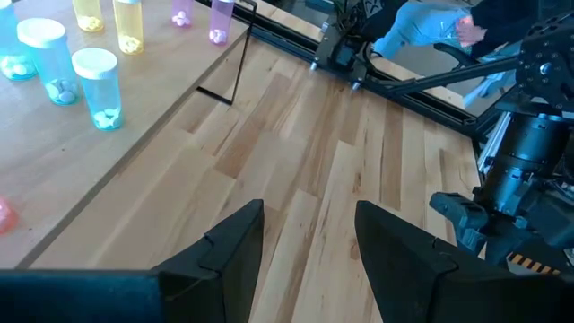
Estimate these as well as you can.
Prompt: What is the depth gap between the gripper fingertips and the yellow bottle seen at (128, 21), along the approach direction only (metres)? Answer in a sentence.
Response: Projected onto the approach axis, the distance from the fingertips to the yellow bottle seen at (128, 21) comes to 0.204 metres.

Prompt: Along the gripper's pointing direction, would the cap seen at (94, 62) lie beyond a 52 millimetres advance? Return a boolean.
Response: true

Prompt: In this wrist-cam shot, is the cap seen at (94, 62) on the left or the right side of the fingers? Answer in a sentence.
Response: Aligning the TCP with the cap seen at (94, 62) requires a shift to the left.

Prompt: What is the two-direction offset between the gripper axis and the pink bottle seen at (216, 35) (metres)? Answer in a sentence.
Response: Aligning the claw with the pink bottle seen at (216, 35) in the gripper's own frame takes 0.098 metres to the left and 0.082 metres up.

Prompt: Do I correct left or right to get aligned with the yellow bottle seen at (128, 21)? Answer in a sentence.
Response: To bring the tool in line with the yellow bottle seen at (128, 21), nudge it left.

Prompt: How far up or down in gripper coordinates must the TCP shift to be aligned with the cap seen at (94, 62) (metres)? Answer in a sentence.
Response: For the arm to point straight at the cap seen at (94, 62), its up/down shift in the gripper frame is 0.053 metres up.

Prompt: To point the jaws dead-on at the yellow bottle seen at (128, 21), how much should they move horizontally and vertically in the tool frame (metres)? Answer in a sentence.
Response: The alignment correction needed for the yellow bottle seen at (128, 21) in the gripper frame is 0.162 metres to the left and 0.089 metres up.

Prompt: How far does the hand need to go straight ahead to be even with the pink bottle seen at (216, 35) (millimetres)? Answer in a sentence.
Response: Only counting the approach direction, the pink bottle seen at (216, 35) is forward of the fingertip plane by 283 millimetres.

